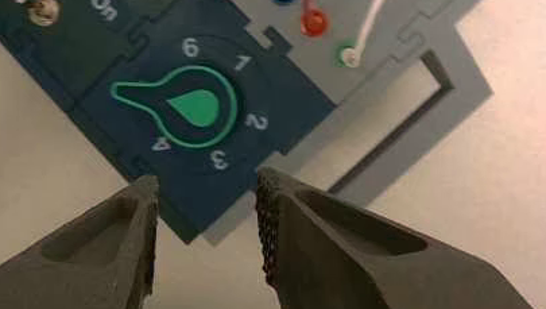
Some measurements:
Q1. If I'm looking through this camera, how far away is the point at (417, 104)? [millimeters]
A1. The depth is 369 millimeters.

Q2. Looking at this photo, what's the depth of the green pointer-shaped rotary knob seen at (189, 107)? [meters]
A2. That's 0.285 meters.

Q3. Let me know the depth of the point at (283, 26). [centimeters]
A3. Looks like 29.7 centimeters.

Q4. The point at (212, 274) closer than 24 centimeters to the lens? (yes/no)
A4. No

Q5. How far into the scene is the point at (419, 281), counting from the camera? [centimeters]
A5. Depth: 8.5 centimeters.

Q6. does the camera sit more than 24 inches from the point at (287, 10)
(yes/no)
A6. No

